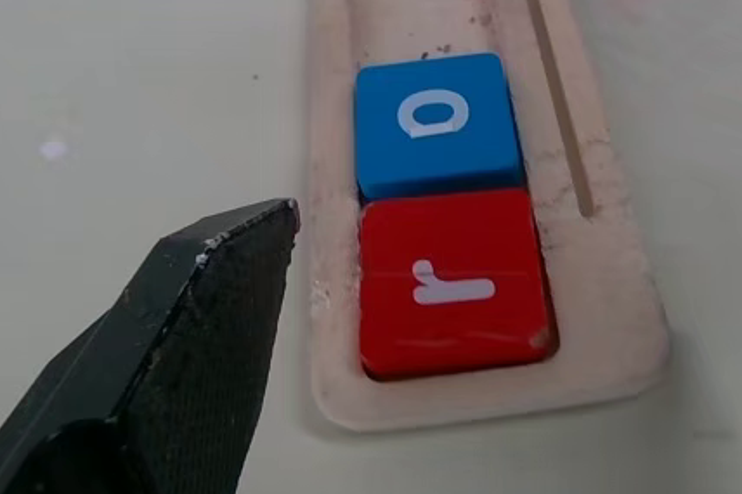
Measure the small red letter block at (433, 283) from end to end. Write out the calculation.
Physical span ≈ 2.9 cm
Endpoints: (360, 292), (541, 272)
Apparent span = √((541 − 360)² + (292 − 272)²) = 182 px
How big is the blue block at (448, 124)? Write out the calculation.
Physical span ≈ 2.9 cm
Endpoints: (356, 134), (511, 118)
Apparent span = √((511 − 356)² + (134 − 118)²) = 156 px
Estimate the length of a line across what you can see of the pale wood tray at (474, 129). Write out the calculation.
Physical span ≈ 5.5 cm
Endpoints: (311, 146), (602, 117)
Apparent span = √((602 − 311)² + (146 − 117)²) = 292 px
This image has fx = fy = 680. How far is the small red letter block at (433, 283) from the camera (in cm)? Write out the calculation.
Depth = focal length × physical span ÷ apparent span = 680 × 2.9 ÷ 182 = 10.8 cm
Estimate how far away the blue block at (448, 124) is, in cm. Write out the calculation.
Depth = focal length × physical span ÷ apparent span = 680 × 2.9 ÷ 156 = 12.6 cm
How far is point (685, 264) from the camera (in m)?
0.11
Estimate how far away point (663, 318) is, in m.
0.11
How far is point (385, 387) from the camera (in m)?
0.10
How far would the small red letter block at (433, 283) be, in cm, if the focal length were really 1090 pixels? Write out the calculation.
Depth = focal length × physical span ÷ apparent span = 1090 × 2.9 ÷ 182 = 17.4 cm
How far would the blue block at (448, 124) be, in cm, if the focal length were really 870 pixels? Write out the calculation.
Depth = focal length × physical span ÷ apparent span = 870 × 2.9 ÷ 156 = 16.2 cm
